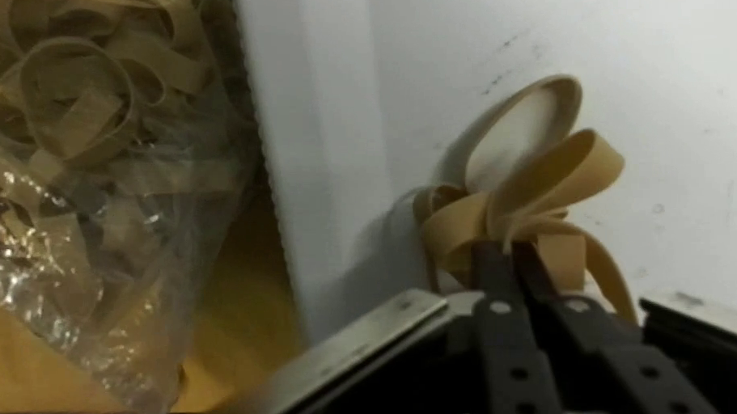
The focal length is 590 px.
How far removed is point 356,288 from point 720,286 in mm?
135

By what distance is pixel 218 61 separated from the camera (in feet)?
0.813

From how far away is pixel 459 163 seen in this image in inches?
8.09

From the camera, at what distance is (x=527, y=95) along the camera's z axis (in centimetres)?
19.2

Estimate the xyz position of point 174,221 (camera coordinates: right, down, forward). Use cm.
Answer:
(-7.7, 0.6, 24.3)

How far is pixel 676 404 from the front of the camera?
8.4 centimetres

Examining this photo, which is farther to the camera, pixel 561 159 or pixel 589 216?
pixel 589 216

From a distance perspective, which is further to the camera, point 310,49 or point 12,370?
point 12,370

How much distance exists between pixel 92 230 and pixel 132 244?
1.5 cm

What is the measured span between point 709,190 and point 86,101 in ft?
0.753

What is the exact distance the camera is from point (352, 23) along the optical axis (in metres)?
0.192

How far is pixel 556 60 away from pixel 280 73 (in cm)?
9.0

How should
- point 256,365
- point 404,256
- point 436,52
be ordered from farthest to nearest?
point 256,365 > point 404,256 > point 436,52

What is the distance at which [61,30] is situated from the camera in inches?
9.20

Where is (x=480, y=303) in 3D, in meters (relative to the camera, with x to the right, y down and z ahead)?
(0.024, 0.021, 0.125)

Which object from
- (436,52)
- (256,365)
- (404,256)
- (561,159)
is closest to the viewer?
(561,159)

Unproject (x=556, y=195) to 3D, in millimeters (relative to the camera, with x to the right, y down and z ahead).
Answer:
(52, -3, 160)

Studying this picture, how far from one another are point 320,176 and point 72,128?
10.0 centimetres

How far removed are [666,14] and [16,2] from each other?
0.226m

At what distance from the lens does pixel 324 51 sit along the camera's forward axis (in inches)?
7.73

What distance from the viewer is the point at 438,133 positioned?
0.202 metres

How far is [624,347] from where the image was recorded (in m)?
0.101

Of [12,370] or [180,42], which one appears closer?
[180,42]
